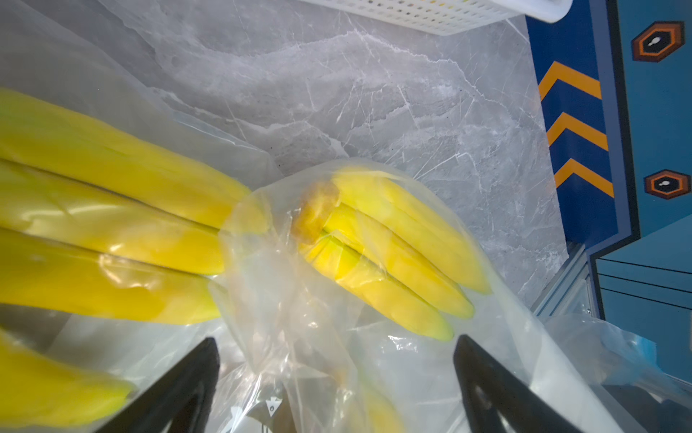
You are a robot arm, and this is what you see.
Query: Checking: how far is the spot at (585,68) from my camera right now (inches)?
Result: 15.2 inches.
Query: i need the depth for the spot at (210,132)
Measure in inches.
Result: 7.2 inches.
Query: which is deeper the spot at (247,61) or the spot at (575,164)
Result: The spot at (575,164).
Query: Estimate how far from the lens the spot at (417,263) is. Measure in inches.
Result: 7.8 inches.
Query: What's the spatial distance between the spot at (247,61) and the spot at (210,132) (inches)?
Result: 2.4 inches.
